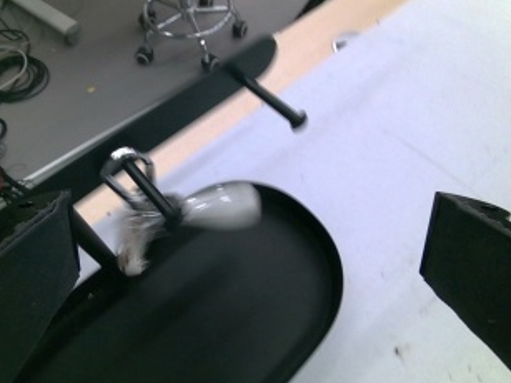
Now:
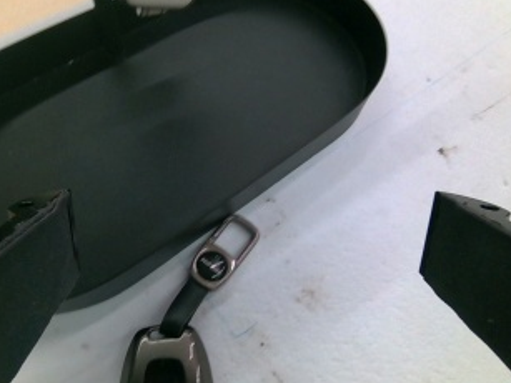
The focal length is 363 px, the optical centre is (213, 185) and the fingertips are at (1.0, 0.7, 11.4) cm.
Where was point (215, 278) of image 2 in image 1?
out of view
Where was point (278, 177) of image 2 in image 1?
out of view
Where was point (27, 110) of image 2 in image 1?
[61, 351]
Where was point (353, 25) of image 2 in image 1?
[317, 234]
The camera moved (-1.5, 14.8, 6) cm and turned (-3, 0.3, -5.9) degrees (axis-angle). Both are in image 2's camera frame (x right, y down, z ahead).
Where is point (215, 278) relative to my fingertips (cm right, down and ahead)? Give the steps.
In image 1: out of view, so can't triangulate
Depth: about 17.9 cm
Right of the camera = (x - centre x) * depth / focal length = (215 - 213) * 17.9 / 363 = 0.1 cm
Down from the camera = (y - centre y) * depth / focal length = (278 - 185) * 17.9 / 363 = 4.6 cm
Offset = (right, down, depth) - fingertips = (0.1, 4.6, 17.9) - (1.0, 0.7, 11.4) = (-0.9, 3.9, 6.5) cm
Would closing now pinch that exact spot? no
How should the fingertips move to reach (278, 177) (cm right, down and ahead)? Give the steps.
In image 1: out of view, so can't triangulate
Depth: about 20.3 cm
Right of the camera = (x - centre x) * depth / focal length = (278 - 213) * 20.3 / 363 = 3.6 cm
Down from the camera = (y - centre y) * depth / focal length = (177 - 185) * 20.3 / 363 = -0.4 cm
Offset = (right, down, depth) - fingertips = (3.6, -0.4, 20.3) - (1.0, 0.7, 11.4) = (2.6, -1.1, 8.9) cm
Would closing now pinch that exact spot? no
